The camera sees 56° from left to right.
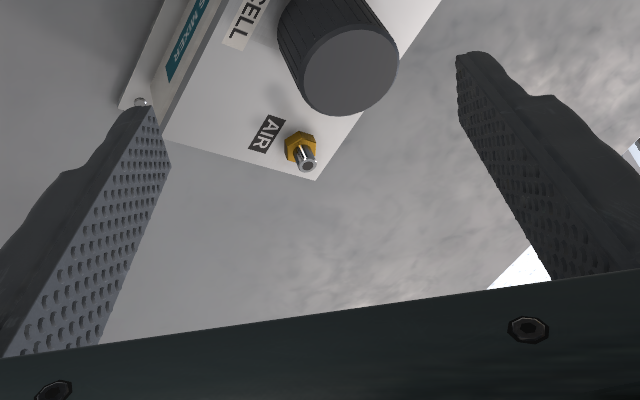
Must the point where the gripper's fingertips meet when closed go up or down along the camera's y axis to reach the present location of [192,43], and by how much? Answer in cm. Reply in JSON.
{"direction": "up", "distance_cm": 5.8}

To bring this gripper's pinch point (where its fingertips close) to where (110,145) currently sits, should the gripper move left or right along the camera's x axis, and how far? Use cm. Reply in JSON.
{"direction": "left", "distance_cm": 5.6}

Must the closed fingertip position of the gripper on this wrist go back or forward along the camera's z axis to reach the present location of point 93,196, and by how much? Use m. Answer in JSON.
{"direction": "back", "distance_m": 0.058}

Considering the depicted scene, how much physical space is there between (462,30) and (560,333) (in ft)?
1.335

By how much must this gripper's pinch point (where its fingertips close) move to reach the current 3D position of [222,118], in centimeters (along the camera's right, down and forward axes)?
(-5.4, -1.9, 15.5)

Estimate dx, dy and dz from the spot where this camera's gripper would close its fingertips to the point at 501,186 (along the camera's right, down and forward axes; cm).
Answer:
(5.2, 2.6, -4.6)

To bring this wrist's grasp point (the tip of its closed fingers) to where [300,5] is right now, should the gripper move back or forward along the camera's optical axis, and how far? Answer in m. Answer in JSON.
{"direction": "forward", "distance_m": 0.108}

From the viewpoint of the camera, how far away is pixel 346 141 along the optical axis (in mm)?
487

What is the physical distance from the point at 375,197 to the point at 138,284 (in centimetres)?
22.2

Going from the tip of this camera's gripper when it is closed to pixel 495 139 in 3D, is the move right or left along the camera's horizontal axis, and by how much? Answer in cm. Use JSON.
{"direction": "right", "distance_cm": 5.0}

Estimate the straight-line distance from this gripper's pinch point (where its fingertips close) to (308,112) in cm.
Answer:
17.3

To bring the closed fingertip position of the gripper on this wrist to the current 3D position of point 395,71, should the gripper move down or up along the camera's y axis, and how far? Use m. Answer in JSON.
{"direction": "up", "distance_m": 0.037}

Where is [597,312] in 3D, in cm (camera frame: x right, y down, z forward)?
(3.3, 1.3, 7.3)

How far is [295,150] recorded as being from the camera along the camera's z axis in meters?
0.382

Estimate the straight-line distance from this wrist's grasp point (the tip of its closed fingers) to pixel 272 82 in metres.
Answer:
0.155

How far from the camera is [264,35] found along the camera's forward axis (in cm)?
33.2

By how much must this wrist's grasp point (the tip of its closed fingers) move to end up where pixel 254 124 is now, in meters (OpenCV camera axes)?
(-0.036, -0.017, 0.165)

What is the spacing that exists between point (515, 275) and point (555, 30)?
6.703 feet

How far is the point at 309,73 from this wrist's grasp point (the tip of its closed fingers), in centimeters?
9.9

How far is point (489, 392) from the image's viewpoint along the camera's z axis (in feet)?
0.213
